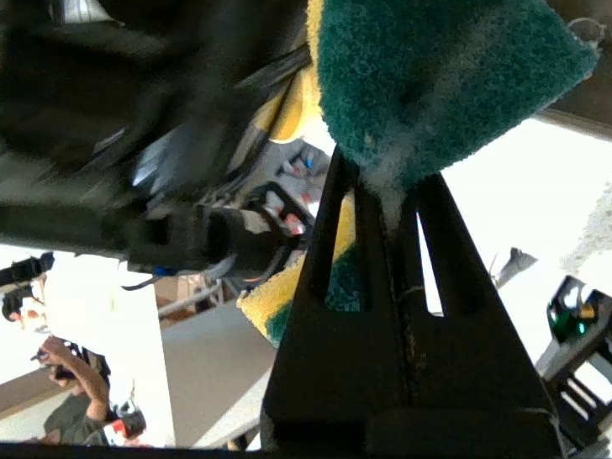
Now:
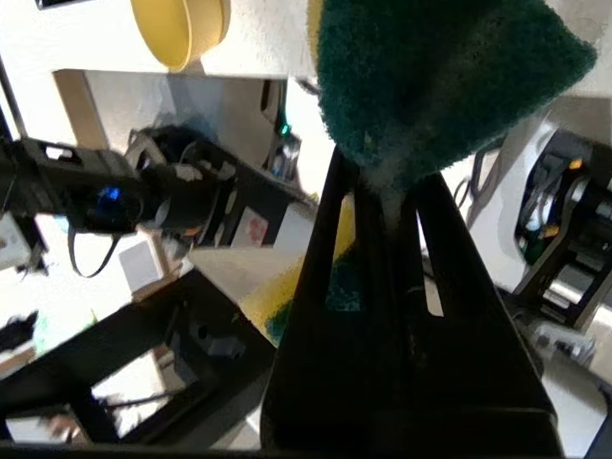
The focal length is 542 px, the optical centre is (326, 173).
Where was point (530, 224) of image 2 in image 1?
[567, 299]
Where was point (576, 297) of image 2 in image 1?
[606, 396]
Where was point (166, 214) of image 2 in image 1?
[231, 265]
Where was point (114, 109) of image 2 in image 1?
hidden
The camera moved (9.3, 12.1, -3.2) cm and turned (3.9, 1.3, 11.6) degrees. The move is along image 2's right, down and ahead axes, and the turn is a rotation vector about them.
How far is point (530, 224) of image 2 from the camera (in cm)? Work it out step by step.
Same point in image 1: (567, 299)
Lens distortion: small
Corrected for the turn = (567, 299) rotated by (-3.9, -1.3, -11.6) degrees = (580, 286)
Parallax in y = 286 - 224 = 62 px
Pixels from centre = 286 - 173 = 113 px
Depth = (focal length * move down - pixels from centre * move ahead) / parallax = (542 * 12.1 - 113 * (-3.2)) / 62 = (6558.2 - (-361.6)) / 62 = 6919.8 / 62 = 111.6 cm
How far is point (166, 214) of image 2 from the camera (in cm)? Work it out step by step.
Same point in image 1: (231, 265)
Lens distortion: small
Corrected for the turn = (231, 265) rotated by (-3.9, -1.3, -11.6) degrees = (241, 323)
Parallax in y = 323 - 214 = 109 px
Pixels from centre = 323 - 173 = 150 px
Depth = (focal length * move down - pixels from centre * move ahead) / parallax = (542 * 12.1 - 150 * (-3.2)) / 109 = (6558.2 - (-480)) / 109 = 7038.2 / 109 = 64.6 cm
